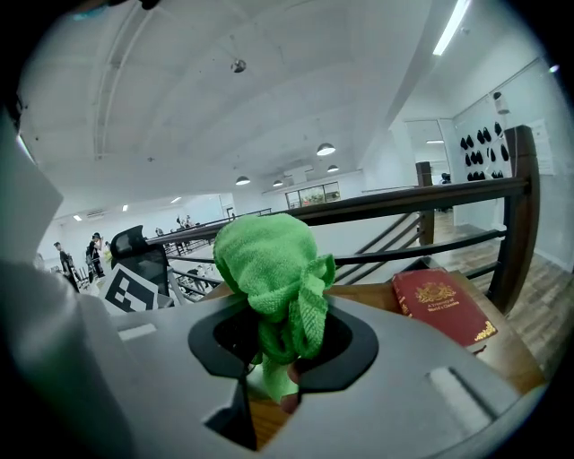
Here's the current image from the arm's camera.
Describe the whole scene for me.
A wrist or hand-held gripper view shows a bunched green cloth at the jaws, above a wooden surface with a dark red booklet with gold markings on the right. A dark railing runs behind it, with a black-and-white marker to the left. Beyond is a large white room with ceiling lights and a few people in the distance on the left.

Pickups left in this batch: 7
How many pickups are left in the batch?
7 pickups

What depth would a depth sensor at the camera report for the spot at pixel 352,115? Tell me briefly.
About 3.21 meters.

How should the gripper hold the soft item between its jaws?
Gentle, steady squeeze; avoid snagging it.

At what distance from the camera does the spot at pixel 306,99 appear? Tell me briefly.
2.57 meters.

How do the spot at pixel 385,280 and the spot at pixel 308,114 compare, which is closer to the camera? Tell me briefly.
The closer one is the spot at pixel 385,280.

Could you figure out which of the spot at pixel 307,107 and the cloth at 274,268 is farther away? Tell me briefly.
My answer is the spot at pixel 307,107.

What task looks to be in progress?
The gripper seems to be picking up or moving a green cloth.

